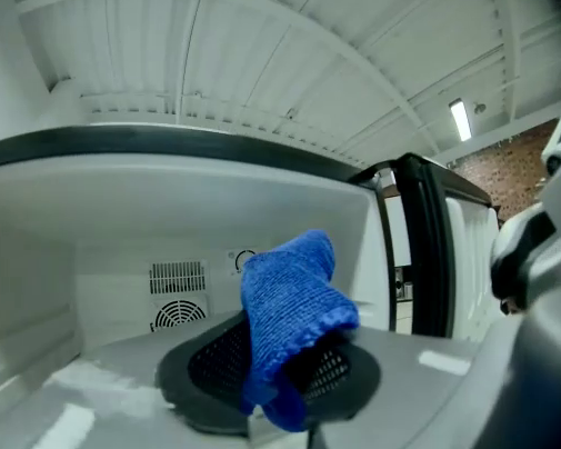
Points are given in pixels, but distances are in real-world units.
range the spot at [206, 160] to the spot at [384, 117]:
2.98 m
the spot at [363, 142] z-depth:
2.71 m
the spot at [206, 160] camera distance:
0.08 m
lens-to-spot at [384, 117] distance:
2.06 m
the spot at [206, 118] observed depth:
1.84 m
